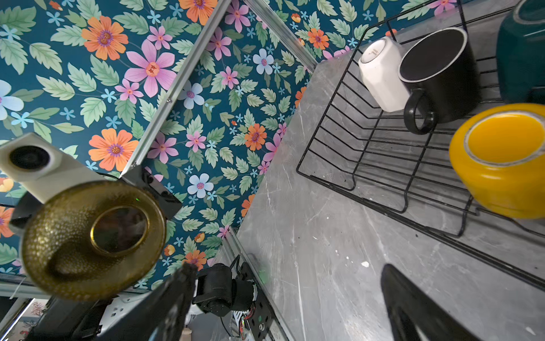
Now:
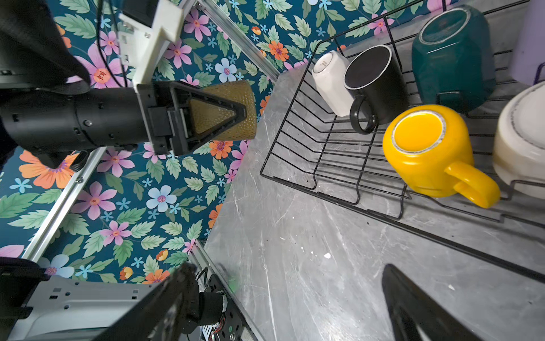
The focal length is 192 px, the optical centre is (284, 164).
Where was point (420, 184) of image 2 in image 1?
[497, 201]
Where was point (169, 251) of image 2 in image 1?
[205, 234]
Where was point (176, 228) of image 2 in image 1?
[212, 214]
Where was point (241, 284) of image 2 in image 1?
[271, 277]
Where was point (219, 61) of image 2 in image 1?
[257, 52]
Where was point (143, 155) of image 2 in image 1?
[185, 144]
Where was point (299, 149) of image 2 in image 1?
[337, 146]
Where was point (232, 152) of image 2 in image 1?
[265, 144]
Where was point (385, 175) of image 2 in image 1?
[442, 183]
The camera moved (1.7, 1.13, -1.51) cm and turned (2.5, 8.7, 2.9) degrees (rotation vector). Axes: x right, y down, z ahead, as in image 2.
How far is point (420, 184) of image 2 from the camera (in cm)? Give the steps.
In image 1: (497, 201)
Lens distortion: small
Without the rotation = (497, 201) rotated by (-2.5, -8.7, -2.9) degrees = (444, 195)
Shift in x = 444 - 420 = 24 px
Pixels from centre = 444 - 284 = 160 px
Depth = (focal length × move right - pixels from centre × move ahead) / shift = (192 × 1.7 - 160 × (-1.51)) / 24 = (326.4 - (-241.6)) / 24 = 568 / 24 = 23.7 cm
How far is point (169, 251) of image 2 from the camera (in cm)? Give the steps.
In image 1: (205, 234)
Lens distortion: small
Without the rotation = (205, 234) rotated by (-2.5, -8.7, -2.9) degrees = (171, 255)
Shift in y = 255 - 251 = 4 px, too small to triangulate
Depth ≈ 69.5 cm
